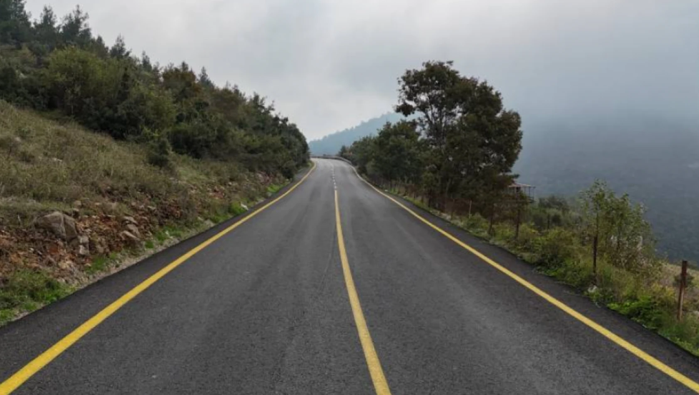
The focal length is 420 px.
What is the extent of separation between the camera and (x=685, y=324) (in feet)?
17.6

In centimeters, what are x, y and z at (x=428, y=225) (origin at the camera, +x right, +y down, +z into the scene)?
(291, 103, 1547)

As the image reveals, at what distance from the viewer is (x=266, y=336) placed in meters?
4.68

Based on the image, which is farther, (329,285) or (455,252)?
(455,252)

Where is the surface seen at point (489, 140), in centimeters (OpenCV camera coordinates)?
(832, -340, 2502)

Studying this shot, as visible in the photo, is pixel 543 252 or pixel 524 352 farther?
pixel 543 252

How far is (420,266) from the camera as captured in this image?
27.7 feet

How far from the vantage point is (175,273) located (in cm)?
719

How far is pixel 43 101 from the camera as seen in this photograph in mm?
18344

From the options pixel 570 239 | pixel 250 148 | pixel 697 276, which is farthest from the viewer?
pixel 250 148

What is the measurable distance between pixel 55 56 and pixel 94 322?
64.1ft

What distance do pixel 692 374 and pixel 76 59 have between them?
23253mm

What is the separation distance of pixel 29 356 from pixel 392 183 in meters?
44.8

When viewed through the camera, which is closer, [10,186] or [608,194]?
[10,186]

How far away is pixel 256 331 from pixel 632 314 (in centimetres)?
524

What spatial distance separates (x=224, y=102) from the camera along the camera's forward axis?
44.8 meters

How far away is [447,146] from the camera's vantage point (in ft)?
82.4

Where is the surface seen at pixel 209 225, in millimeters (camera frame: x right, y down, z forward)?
(-4296, 872, 12875)

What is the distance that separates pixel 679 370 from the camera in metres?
4.26

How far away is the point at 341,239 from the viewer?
11.5m

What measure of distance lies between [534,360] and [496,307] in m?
1.71

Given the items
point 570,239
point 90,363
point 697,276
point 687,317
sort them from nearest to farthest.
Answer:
point 90,363
point 687,317
point 570,239
point 697,276

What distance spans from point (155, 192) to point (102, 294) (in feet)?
21.1
